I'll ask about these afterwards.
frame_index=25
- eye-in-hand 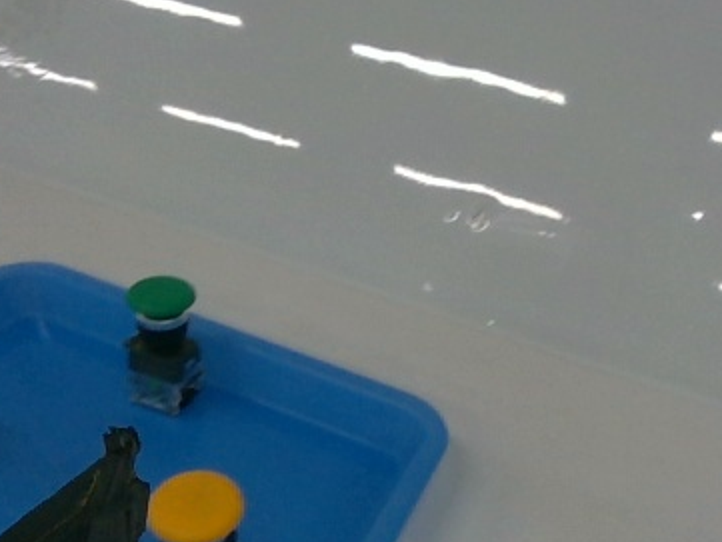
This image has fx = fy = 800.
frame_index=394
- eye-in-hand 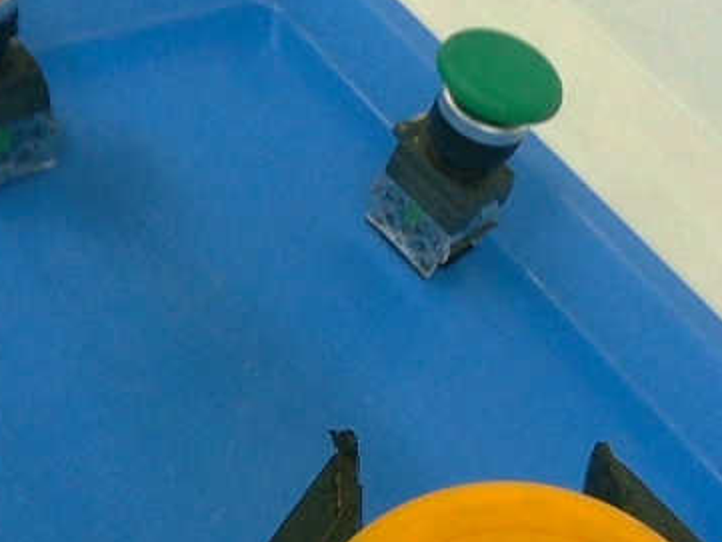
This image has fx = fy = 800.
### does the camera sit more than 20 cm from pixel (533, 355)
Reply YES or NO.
YES

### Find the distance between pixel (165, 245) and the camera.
Somewhere near 25.4 cm.

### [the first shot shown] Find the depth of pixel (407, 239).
62.5 cm.

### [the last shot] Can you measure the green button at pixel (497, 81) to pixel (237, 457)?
Roughly 12.7 cm.

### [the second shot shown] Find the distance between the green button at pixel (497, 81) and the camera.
Somewhere near 22.4 cm.

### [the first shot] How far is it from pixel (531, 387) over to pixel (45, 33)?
It's about 53.0 cm.

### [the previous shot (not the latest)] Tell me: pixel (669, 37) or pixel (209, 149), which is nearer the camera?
It looks like pixel (669, 37) is nearer.

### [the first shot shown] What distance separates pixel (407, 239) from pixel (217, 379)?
They're about 20.0 cm apart.

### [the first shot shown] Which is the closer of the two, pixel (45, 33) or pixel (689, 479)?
Going with pixel (689, 479).

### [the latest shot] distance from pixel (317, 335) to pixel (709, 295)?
Straight line: 16.9 cm.

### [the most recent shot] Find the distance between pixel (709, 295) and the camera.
Around 31.6 cm.

